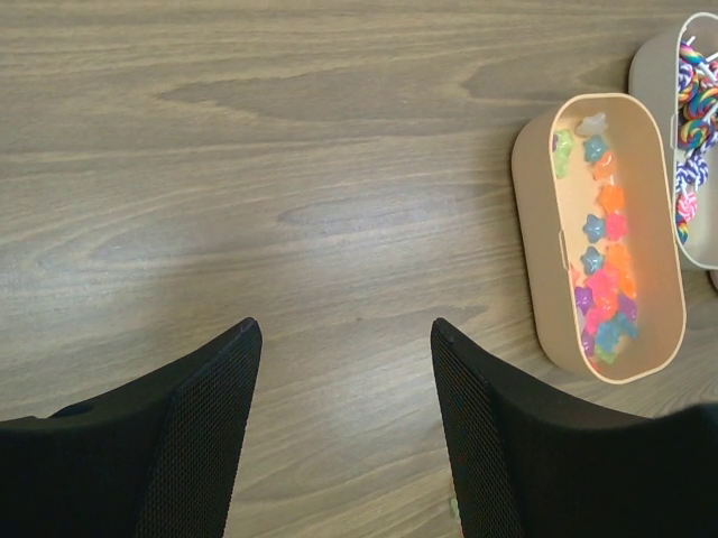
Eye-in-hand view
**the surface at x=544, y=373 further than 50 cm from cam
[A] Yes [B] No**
[B] No

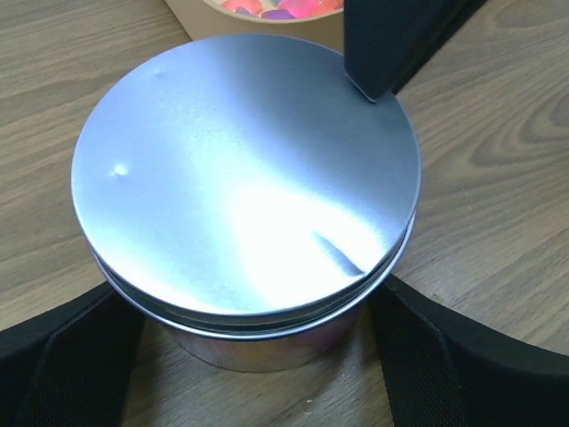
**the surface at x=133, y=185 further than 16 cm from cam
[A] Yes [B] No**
[B] No

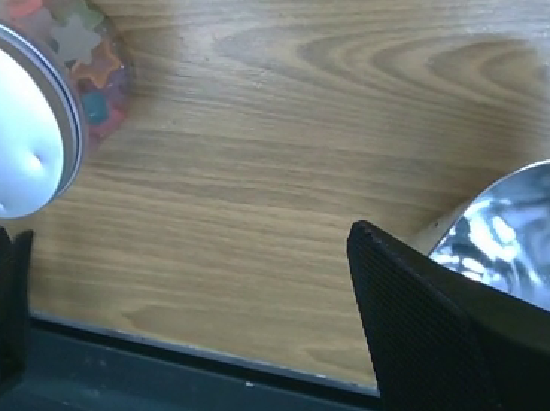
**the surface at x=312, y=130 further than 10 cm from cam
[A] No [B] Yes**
[B] Yes

